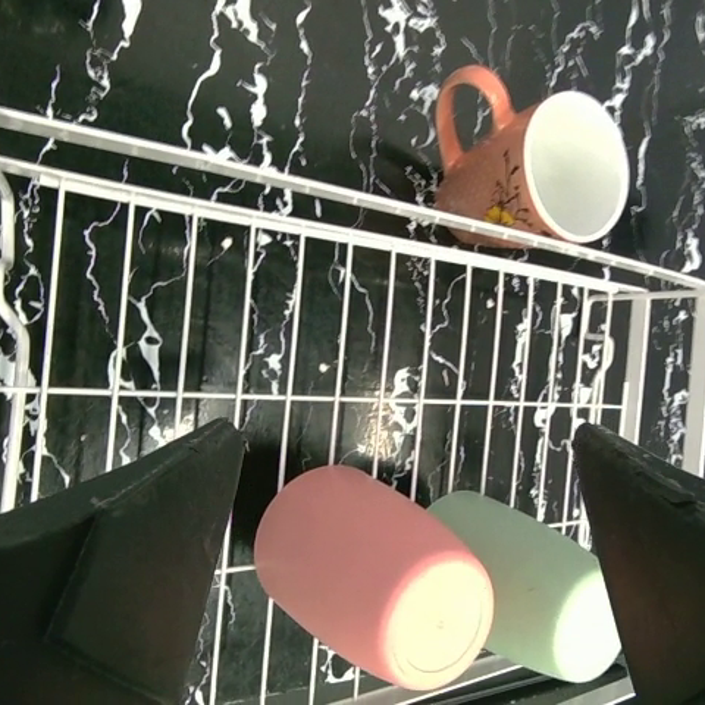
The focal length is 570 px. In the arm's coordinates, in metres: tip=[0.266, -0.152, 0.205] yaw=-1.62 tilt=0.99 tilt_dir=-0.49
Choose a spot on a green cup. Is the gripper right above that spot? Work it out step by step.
Green cup: at (541, 589)
Spot straight below the gripper: (217, 387)
Error right in the image ≈ 0.107 m
Error up in the image ≈ -0.085 m
Image right, in the arm's axes = (cos(yaw), sin(yaw)) = (cos(-1.62), sin(-1.62)) = (-0.049, -0.999)
Image up, in the arm's axes = (-sin(yaw), cos(yaw)) = (0.999, -0.049)
Move = error right × image right + error up × image up = 0.107 × (-0.049, -0.999) + (-0.085) × (0.999, -0.049) = (-0.090, -0.103) m
Target = tip + move = (0.266, -0.152) + (-0.090, -0.103) = (0.176, -0.255) m
Distance to move = √((-0.090)² + (-0.103)²) = 0.137 m
Lined up (within 0.02 m)? 0.137 ≥ 0.02, so no
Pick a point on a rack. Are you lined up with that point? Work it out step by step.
Rack: at (698, 382)
Spot straight below the gripper: (217, 387)
Error right in the image ≈ 0.283 m
Error up in the image ≈ 0.004 m
Image right, in the arm's axes = (cos(yaw), sin(yaw)) = (cos(-1.62), sin(-1.62)) = (-0.049, -0.999)
Image up, in the arm's axes = (-sin(yaw), cos(yaw)) = (0.999, -0.049)
Move = error right × image right + error up × image up = 0.283 × (-0.049, -0.999) + 0.004 × (0.999, -0.049) = (-0.010, -0.283) m
Target = tip + move = (0.266, -0.152) + (-0.010, -0.283) = (0.256, -0.435) m
Distance to move = √((-0.010)² + (-0.283)²) = 0.283 m
Lined up (within 0.02 m)? 0.283 ≥ 0.02, so no
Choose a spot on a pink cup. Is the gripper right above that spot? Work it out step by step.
Pink cup: at (373, 575)
Spot straight below the gripper: (217, 387)
Error right in the image ≈ 0.022 m
Error up in the image ≈ -0.062 m
Image right, in the arm's axes = (cos(yaw), sin(yaw)) = (cos(-1.62), sin(-1.62)) = (-0.049, -0.999)
Image up, in the arm's axes = (-sin(yaw), cos(yaw)) = (0.999, -0.049)
Move = error right × image right + error up × image up = 0.022 × (-0.049, -0.999) + (-0.062) × (0.999, -0.049) = (-0.063, -0.019) m
Target = tip + move = (0.266, -0.152) + (-0.063, -0.019) = (0.203, -0.171) m
Distance to move = √((-0.063)² + (-0.019)²) = 0.066 m
Lined up (within 0.02 m)? 0.066 ≥ 0.02, so no
